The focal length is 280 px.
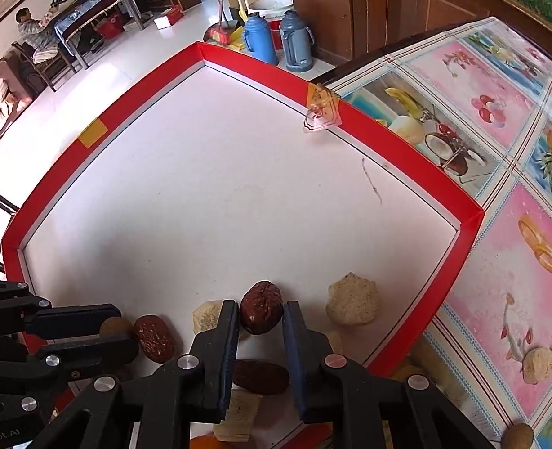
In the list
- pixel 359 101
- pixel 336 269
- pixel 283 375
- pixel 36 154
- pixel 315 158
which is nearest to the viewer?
pixel 283 375

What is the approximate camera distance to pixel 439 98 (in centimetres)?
19.6

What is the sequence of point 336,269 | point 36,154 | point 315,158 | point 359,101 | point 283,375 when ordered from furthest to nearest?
point 36,154 → point 359,101 → point 315,158 → point 336,269 → point 283,375

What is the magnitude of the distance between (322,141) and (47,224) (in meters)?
0.24

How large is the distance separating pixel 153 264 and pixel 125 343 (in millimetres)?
54

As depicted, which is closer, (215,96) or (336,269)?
(336,269)

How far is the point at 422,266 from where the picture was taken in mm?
140

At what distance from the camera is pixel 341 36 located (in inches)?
46.42

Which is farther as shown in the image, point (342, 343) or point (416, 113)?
point (416, 113)

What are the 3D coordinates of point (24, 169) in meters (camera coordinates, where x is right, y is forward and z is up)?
(-2.242, 1.681, 0.537)

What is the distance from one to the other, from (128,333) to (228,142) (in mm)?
138

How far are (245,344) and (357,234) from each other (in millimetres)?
86

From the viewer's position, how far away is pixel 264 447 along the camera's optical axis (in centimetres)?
11.0

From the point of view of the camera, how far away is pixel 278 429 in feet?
0.37

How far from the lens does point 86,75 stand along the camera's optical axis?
2178 mm

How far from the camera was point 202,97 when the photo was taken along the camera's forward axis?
0.21m

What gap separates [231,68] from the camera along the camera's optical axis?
0.21m

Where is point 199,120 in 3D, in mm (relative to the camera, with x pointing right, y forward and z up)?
(-58, 198, 81)

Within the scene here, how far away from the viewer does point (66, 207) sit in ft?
0.61

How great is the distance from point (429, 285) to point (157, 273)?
0.16 m

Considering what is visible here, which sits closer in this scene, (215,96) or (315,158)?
(315,158)

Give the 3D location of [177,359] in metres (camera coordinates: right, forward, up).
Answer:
(-0.030, 0.074, -0.041)

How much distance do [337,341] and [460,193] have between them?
10.4cm
